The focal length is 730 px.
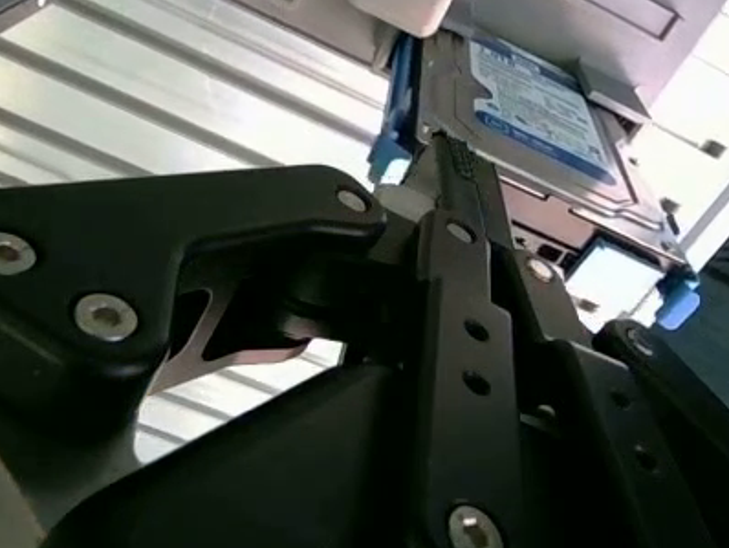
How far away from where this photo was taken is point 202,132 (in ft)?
1.29

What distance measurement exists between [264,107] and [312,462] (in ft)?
1.07

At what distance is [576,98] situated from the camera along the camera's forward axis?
0.32 meters

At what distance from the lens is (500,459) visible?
7.8 centimetres

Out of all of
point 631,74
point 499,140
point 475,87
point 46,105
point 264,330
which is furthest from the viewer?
point 46,105

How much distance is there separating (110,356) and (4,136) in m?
0.38

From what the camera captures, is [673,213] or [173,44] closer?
[173,44]

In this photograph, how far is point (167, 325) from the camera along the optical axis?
82mm

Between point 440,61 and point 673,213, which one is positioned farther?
point 673,213

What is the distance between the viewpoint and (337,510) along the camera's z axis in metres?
0.07

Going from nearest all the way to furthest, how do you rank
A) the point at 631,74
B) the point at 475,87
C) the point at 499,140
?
the point at 499,140 < the point at 475,87 < the point at 631,74

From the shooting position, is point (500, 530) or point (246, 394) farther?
point (246, 394)

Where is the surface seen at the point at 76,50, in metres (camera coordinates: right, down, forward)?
(-0.148, -0.115, 0.372)

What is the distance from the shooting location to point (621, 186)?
0.843 ft

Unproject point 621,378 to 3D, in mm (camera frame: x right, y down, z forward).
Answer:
(36, 15, 101)

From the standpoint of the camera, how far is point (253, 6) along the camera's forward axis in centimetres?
35.1

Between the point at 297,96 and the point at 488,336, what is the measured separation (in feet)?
0.98

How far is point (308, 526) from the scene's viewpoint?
2.75 inches

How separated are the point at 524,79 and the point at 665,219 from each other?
0.295 feet

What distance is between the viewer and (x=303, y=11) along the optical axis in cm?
34.6

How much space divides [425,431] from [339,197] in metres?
0.05

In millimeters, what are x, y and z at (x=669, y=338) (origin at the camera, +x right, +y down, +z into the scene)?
(623, 131, 1460)

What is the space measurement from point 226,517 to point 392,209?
0.254 ft
